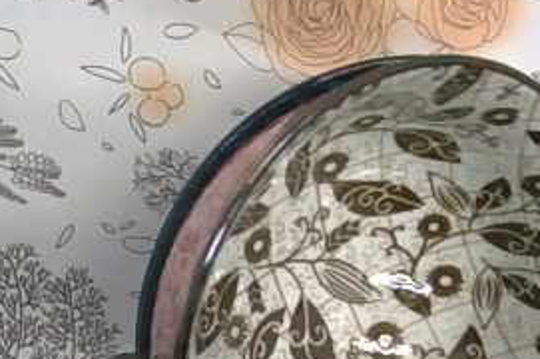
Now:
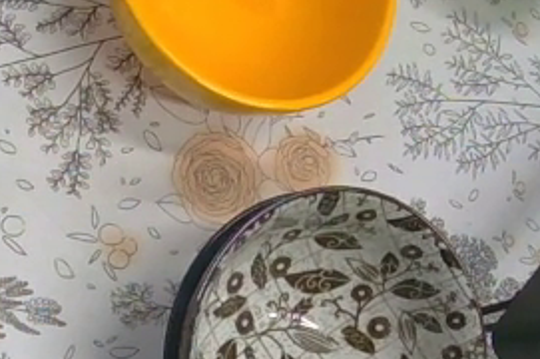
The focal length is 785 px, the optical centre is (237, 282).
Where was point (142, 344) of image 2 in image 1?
hidden
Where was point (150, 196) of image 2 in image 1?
[215, 23]
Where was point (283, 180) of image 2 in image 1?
[429, 23]
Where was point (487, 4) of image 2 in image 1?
out of view
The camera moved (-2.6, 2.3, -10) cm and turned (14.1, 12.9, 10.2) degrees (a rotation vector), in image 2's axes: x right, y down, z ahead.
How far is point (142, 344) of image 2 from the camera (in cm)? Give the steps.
Match in image 1: hidden, so can't triangulate
Estimated depth ≈ 30.2 cm
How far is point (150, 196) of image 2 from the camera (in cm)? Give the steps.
Match in image 1: (215, 23)
Lens distortion: small
Without the rotation = (215, 23) rotated by (-14.1, -12.9, -10.2) degrees = (11, 243)
Parallax in x = 11 - 150 = -139 px
Pixels from centre = 11 - 237 = -226 px
Depth = (focal length × move right - pixels from centre × move ahead) / parallax = (785 × (-2.6) - (-226) × (-10)) / (-139) = (-2041 - 2260) / (-139) = -4301 / (-139) = 30.9 cm
